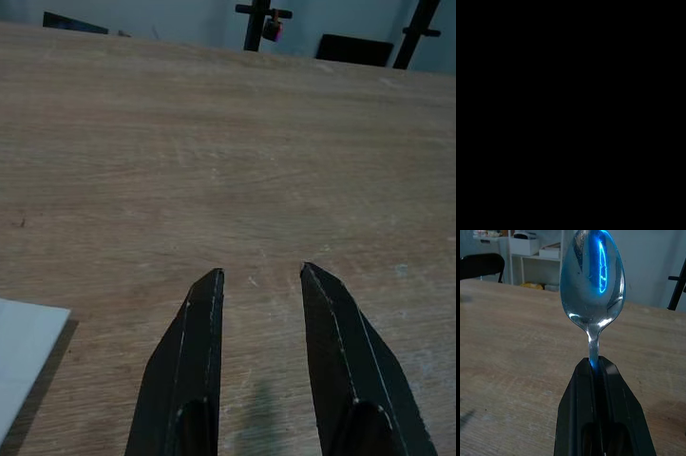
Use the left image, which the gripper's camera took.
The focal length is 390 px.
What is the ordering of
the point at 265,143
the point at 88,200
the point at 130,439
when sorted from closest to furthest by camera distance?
the point at 130,439 → the point at 88,200 → the point at 265,143

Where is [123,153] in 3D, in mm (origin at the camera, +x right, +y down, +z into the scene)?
(-71, -51, 262)

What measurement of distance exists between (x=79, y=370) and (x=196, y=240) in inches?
3.48

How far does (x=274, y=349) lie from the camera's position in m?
0.159

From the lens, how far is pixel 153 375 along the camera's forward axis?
7.3 cm

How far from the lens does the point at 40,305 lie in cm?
15.5

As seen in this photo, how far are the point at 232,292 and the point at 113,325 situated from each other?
0.055 metres

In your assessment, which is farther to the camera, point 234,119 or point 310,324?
point 234,119

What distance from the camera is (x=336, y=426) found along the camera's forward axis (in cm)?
7.2

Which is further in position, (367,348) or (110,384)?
(110,384)

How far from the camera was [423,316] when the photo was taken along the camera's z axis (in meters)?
0.189

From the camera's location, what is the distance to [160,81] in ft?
1.260

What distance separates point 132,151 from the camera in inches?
10.50

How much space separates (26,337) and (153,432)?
3.88 inches

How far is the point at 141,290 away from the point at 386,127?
32.7 cm

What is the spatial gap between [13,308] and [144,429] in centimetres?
10.9

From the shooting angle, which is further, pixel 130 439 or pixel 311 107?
pixel 311 107

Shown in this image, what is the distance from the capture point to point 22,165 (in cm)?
23.0

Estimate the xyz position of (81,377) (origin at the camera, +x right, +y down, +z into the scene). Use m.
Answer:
(-0.052, 0.053, 0.135)

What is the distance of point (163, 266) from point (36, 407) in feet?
0.261

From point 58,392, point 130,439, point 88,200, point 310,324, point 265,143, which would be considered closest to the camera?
point 130,439

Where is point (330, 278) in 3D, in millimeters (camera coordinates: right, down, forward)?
(26, 13, 98)

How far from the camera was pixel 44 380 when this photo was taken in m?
0.132
